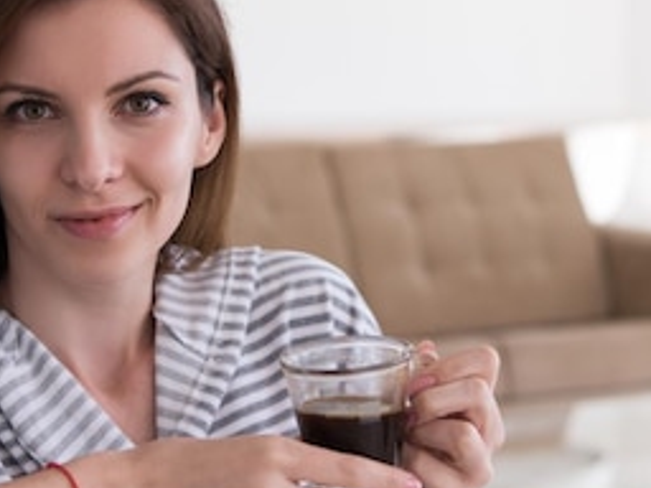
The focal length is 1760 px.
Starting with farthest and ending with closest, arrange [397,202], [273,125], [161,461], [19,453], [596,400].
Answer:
[273,125] > [397,202] > [596,400] > [19,453] > [161,461]

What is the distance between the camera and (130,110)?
1269 millimetres

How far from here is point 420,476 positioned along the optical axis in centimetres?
116

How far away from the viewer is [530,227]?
465 cm

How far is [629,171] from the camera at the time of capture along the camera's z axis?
7.46 metres

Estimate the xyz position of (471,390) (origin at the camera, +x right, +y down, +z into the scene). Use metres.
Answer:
(0.10, 0.10, 1.15)

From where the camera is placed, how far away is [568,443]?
130 inches

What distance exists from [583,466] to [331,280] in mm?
1771

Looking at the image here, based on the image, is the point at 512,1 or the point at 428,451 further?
the point at 512,1

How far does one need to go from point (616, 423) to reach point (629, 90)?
573 centimetres

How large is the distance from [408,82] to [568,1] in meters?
1.03

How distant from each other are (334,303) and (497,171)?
3310mm

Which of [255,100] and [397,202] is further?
[255,100]

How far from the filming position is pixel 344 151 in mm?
4468

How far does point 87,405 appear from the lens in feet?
4.13

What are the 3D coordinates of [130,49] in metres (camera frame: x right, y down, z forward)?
(-0.14, -0.14, 1.25)

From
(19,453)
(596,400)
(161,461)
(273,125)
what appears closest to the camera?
(161,461)

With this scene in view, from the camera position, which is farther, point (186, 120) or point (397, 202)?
point (397, 202)

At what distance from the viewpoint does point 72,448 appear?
1245mm

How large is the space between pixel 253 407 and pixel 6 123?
297 mm

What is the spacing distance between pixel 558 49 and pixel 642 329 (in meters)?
4.77

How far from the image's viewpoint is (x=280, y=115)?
26.0 feet

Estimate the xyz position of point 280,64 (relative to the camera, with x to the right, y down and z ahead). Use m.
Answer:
(-0.20, -0.81, 7.95)
